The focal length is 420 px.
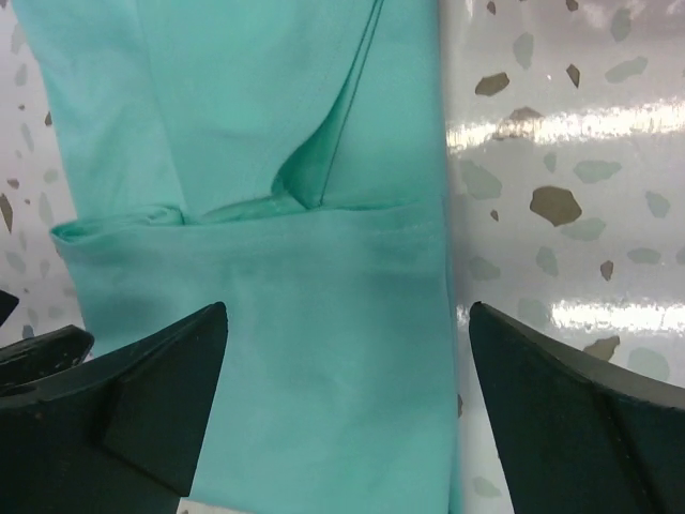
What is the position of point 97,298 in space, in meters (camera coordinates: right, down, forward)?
(-0.156, 0.021, 0.257)

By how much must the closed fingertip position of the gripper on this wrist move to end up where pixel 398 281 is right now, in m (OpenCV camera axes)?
(0.025, -0.009, 0.057)

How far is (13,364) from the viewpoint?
0.16 m

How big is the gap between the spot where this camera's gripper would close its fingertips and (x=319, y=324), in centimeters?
7.6

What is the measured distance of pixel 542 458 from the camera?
0.306ft

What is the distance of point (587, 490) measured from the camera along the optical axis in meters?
0.08

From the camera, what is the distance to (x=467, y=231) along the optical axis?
0.20m

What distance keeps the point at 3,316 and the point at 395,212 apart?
0.23m

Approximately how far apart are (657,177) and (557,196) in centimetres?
3.7

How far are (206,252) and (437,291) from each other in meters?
0.12

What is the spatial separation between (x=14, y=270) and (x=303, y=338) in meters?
0.23

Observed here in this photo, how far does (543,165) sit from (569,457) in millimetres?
132

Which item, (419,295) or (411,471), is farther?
(411,471)

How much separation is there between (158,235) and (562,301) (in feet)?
0.68

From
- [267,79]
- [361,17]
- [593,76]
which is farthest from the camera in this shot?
[267,79]

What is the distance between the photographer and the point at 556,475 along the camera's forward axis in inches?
3.43

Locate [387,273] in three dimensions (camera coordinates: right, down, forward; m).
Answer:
(0.018, 0.005, 0.207)

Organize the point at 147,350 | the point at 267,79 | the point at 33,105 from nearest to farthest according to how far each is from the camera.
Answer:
the point at 147,350
the point at 267,79
the point at 33,105

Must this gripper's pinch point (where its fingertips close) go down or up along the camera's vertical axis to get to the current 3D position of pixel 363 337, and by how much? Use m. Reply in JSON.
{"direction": "down", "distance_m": 0.021}

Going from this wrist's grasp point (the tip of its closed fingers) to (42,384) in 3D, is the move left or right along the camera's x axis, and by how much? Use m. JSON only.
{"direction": "left", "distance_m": 0.057}

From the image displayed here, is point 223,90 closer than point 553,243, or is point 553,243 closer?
point 553,243

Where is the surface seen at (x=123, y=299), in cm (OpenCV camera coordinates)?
(-13.7, 2.1, 25.2)

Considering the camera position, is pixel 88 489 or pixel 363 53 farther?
pixel 363 53

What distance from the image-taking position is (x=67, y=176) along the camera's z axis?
0.864ft

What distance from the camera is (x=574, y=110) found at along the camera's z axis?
6.71 inches

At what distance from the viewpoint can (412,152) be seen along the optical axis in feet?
0.63

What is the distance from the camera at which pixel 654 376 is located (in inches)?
7.19
